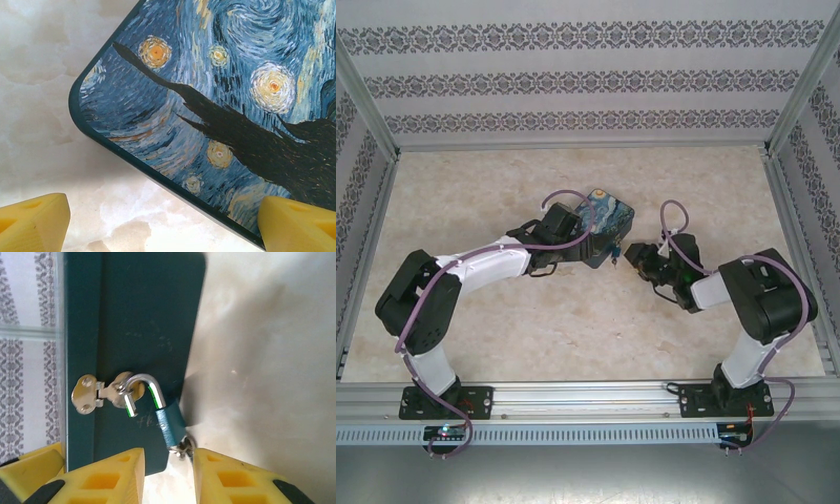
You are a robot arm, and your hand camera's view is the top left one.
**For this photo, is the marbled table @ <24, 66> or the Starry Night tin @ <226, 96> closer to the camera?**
the Starry Night tin

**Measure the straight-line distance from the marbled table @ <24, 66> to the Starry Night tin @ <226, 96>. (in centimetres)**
12.8 cm

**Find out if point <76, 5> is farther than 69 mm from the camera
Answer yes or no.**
yes

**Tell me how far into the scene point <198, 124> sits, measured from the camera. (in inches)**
3.7 in

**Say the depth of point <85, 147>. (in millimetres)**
150 mm

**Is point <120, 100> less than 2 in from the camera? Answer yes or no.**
no

